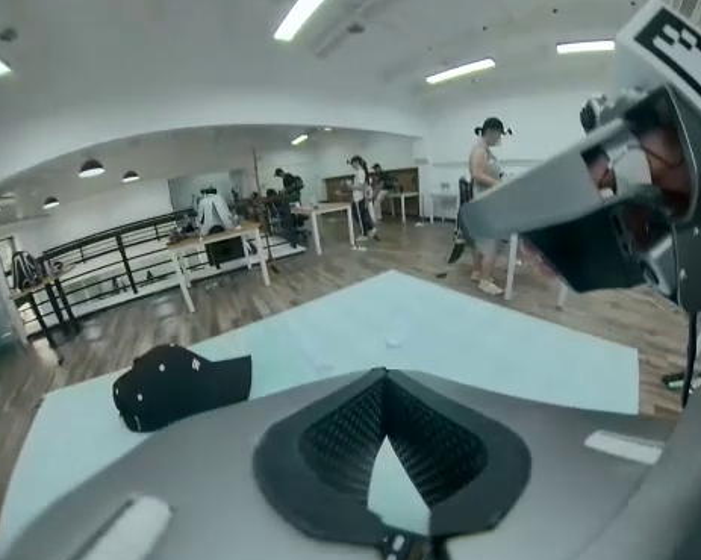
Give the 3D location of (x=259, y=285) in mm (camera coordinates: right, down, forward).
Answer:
(-1113, 74, 2769)

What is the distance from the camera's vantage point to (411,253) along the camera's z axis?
3278 millimetres

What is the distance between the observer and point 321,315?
2.100 ft

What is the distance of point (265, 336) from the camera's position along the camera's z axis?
574mm

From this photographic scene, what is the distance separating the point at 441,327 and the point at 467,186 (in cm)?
180.7

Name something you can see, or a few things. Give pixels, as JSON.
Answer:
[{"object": "black railing", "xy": [97, 264]}]

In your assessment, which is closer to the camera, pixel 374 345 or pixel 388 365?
pixel 388 365

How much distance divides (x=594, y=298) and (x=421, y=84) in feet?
16.482

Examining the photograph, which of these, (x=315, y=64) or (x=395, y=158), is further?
(x=395, y=158)

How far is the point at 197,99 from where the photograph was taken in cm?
230.2

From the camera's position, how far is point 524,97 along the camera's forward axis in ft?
8.721

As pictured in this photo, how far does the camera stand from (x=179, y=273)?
2100 millimetres

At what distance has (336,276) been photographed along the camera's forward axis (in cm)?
281.9

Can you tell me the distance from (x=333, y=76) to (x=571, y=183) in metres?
4.723

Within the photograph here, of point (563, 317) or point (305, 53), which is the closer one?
point (563, 317)

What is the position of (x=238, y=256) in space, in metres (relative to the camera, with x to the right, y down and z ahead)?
(-1.791, -0.350, 3.527)

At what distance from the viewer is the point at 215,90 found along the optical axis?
2.381 meters

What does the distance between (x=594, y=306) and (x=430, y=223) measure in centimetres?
400.3
